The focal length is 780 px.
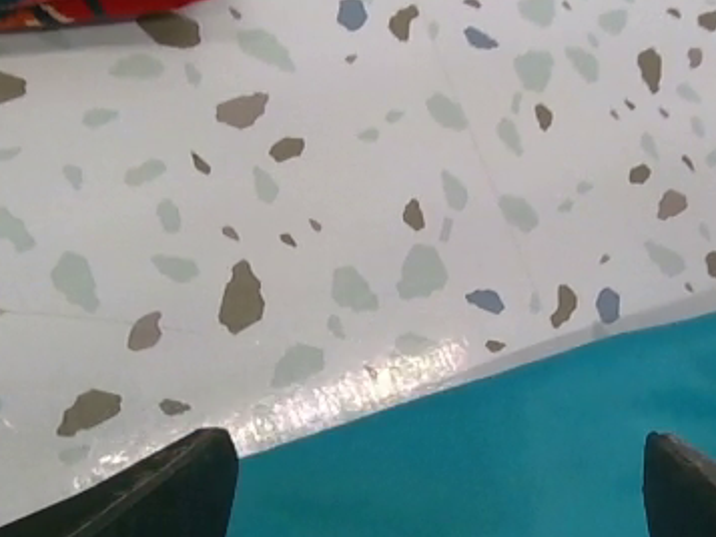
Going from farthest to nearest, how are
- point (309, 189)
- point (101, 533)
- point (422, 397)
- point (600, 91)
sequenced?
point (600, 91), point (309, 189), point (422, 397), point (101, 533)

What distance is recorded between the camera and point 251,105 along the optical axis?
29.5 centimetres

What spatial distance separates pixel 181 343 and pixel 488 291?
0.374 ft

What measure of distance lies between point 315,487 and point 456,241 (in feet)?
0.359

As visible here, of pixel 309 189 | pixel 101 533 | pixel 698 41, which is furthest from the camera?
pixel 698 41

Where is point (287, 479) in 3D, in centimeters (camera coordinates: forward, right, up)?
(24.6, -2.1, -6.6)

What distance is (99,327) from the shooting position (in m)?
0.255

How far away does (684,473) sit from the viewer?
0.370 feet

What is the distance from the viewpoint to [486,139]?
0.322 metres

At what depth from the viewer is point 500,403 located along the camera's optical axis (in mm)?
273

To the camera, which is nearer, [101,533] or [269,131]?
[101,533]

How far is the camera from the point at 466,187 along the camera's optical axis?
1.024 ft

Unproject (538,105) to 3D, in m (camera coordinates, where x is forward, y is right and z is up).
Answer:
(0.337, 0.078, 0.071)

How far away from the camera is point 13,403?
0.241 metres

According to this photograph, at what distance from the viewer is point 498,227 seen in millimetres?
310

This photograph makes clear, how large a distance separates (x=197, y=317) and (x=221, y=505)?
0.127 metres

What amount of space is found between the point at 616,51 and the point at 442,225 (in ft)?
0.452

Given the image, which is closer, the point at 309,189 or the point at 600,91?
the point at 309,189

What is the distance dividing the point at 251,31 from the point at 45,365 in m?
0.142

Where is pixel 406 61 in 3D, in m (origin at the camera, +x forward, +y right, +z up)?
(0.323, 0.020, 0.084)

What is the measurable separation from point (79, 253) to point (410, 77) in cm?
14.3

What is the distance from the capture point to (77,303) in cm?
25.5

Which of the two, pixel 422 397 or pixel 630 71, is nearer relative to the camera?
pixel 422 397
